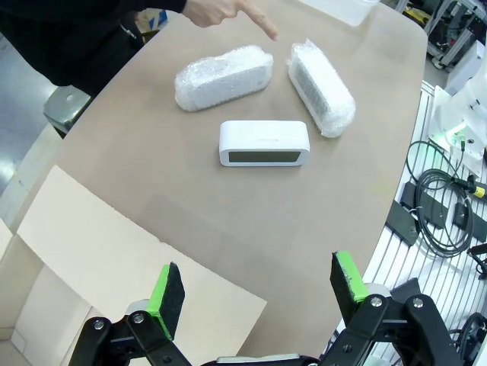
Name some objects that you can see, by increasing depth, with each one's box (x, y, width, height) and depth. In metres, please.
1. white digital clock: [219, 120, 91, 47]; 0.390 m
2. bubble wrapped package: [288, 40, 67, 97]; 0.406 m
3. bubble wrapped package: [175, 46, 98, 65]; 0.420 m

